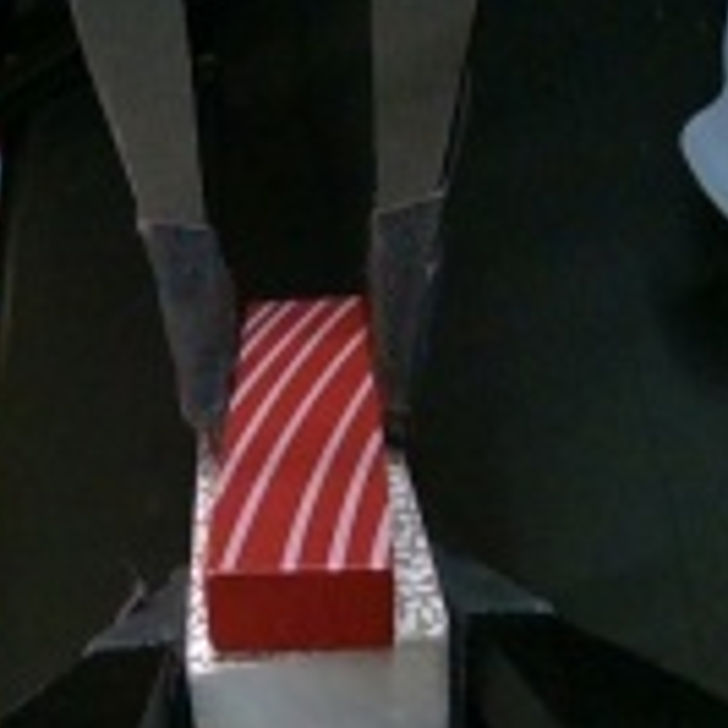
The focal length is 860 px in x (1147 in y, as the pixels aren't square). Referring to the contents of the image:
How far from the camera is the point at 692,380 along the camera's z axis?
1.063 ft

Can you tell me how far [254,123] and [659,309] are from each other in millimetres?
238

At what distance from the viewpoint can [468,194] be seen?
0.40m

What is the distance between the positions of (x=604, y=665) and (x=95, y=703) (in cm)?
5.8

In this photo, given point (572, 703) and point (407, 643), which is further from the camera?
point (407, 643)

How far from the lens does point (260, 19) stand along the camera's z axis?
0.52m

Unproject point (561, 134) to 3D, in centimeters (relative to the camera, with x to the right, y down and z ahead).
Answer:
(8.5, -7.4, 39.7)

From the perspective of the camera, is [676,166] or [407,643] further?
[676,166]

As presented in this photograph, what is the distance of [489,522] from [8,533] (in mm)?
246

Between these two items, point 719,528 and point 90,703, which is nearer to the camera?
point 90,703

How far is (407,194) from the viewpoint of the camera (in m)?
0.17

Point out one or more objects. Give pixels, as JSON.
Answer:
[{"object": "rice", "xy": [331, 714]}, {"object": "salmon", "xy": [320, 473]}]

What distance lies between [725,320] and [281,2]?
30.2 centimetres

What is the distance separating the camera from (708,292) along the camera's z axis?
1.106 feet

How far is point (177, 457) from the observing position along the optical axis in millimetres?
400

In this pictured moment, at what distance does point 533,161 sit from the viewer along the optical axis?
1.299ft

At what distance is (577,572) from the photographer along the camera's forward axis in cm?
30.7

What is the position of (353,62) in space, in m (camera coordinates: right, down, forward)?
(-0.007, -0.119, 0.476)
